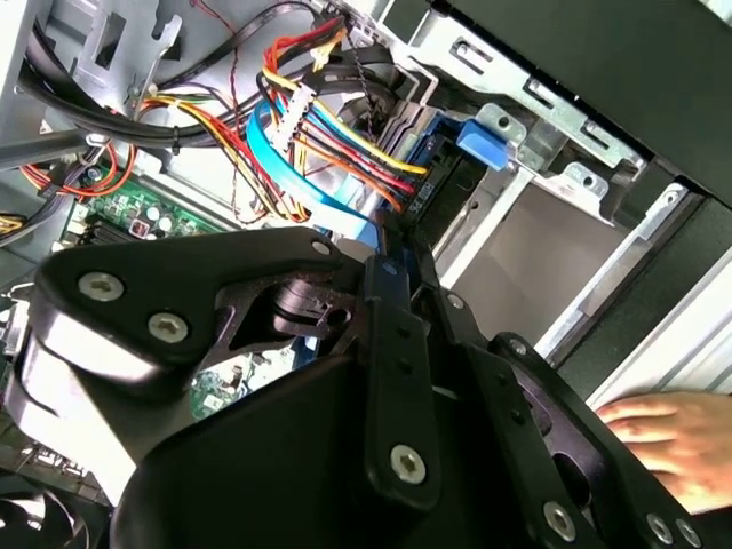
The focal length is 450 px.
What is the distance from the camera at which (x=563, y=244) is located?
8.38 inches

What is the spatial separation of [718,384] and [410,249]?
38.0 cm

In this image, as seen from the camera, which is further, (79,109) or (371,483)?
(79,109)

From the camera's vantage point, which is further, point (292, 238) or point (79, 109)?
point (79, 109)

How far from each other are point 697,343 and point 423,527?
0.396 metres

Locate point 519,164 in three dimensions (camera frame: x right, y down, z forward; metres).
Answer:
(0.052, -0.036, 0.152)

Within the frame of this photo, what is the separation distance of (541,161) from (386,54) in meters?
0.115

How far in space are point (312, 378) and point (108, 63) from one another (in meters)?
0.222

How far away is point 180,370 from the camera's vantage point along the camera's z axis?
0.068 m

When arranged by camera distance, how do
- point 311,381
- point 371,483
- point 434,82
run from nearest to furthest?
point 371,483 < point 311,381 < point 434,82

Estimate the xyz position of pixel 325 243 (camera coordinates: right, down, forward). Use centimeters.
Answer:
(-1.0, -0.8, 11.9)

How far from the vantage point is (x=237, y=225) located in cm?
30.8

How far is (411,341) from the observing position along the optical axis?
0.093 metres

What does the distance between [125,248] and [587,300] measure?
0.472ft

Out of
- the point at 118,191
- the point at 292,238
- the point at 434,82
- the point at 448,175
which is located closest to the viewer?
the point at 292,238

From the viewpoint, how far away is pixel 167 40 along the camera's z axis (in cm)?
22.1

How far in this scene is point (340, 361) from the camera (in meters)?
0.090

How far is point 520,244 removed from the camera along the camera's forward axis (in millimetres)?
258

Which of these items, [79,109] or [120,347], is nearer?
[120,347]

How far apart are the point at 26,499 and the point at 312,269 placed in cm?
33.7

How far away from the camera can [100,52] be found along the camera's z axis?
22.1 cm

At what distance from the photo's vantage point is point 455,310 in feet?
0.416

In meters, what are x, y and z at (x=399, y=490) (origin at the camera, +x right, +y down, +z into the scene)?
(0.005, 0.029, 0.061)
